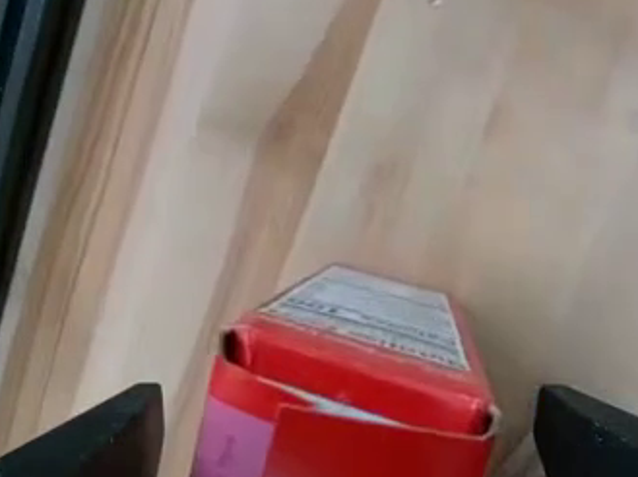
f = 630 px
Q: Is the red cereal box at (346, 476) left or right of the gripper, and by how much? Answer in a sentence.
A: Lining my fingers up with the red cereal box at (346, 476) takes a sideways move of 0.4 centimetres to the left.
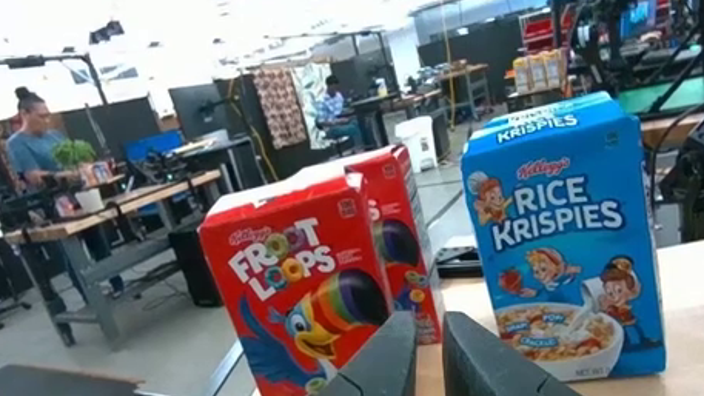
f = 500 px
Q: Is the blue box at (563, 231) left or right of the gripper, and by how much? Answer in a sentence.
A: Lining my fingers up with the blue box at (563, 231) takes a sideways move of 6.6 centimetres to the right.
